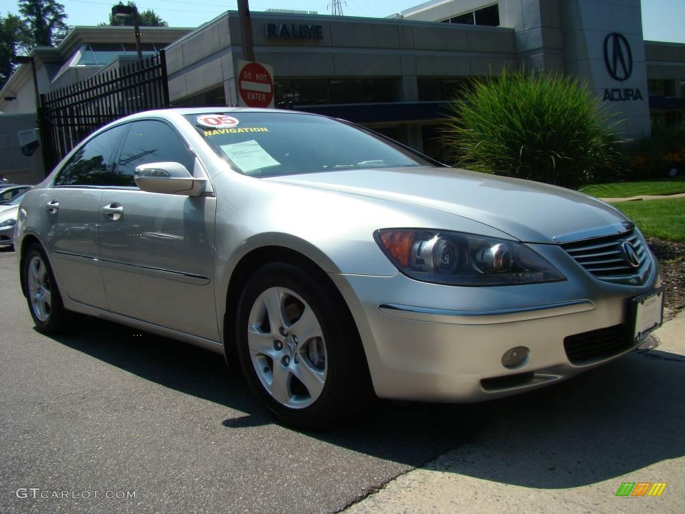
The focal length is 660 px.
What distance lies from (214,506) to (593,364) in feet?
5.35

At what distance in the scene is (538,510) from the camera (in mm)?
2312

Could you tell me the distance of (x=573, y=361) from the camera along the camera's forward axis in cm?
272

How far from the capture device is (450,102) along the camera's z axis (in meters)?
11.9

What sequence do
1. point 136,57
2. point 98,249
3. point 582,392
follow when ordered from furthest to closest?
point 136,57, point 98,249, point 582,392

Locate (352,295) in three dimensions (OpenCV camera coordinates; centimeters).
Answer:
(4, 16, 272)

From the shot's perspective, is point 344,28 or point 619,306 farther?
point 344,28

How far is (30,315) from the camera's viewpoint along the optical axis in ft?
20.0

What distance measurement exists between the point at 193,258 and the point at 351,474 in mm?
1435

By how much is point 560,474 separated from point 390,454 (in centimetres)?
68

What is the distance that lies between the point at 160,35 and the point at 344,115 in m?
25.6

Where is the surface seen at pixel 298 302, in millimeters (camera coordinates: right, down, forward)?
(-204, 207, 3045)

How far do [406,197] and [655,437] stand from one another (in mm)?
1490

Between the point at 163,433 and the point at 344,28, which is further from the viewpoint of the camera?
the point at 344,28

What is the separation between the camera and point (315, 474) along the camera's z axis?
266 cm

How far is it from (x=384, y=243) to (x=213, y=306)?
43.9 inches

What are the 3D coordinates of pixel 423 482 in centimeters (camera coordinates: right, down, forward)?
(31, 87, 256)

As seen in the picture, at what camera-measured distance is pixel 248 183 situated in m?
3.33

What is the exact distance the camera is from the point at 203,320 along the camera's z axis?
348 centimetres

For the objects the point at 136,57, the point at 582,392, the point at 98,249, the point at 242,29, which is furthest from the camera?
the point at 136,57

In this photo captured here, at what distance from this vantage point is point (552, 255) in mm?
2717

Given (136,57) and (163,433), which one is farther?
(136,57)

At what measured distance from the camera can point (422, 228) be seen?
8.81 feet
